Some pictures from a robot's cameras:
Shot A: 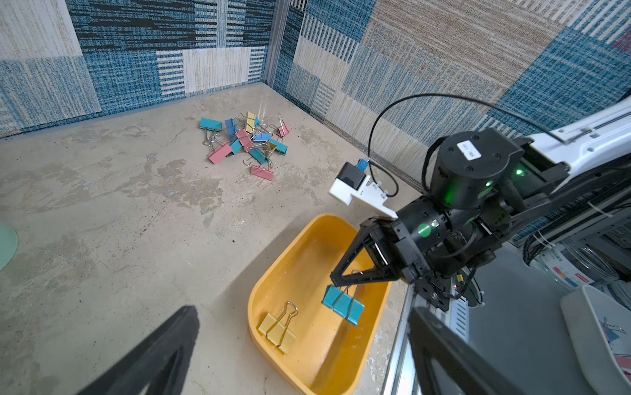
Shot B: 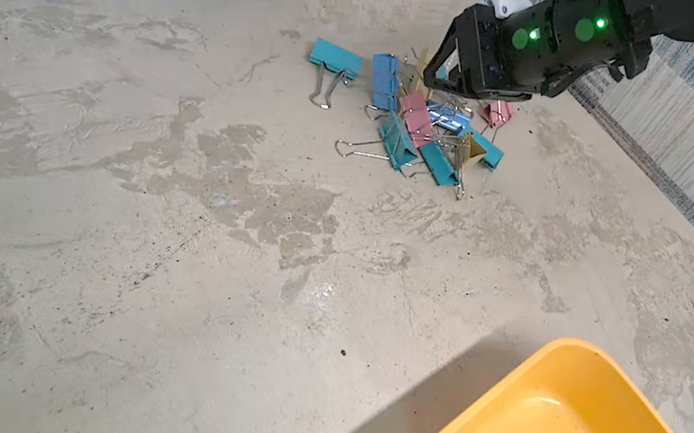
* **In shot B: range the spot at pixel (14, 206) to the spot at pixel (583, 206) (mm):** 513
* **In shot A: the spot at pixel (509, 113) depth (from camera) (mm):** 488
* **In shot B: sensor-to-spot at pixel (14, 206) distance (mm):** 410
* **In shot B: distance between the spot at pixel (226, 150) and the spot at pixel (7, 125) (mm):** 139
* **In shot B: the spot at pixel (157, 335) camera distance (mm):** 377
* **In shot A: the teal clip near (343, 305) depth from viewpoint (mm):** 282
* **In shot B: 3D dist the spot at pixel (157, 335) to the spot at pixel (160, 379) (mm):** 28
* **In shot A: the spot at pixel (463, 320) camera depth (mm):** 435
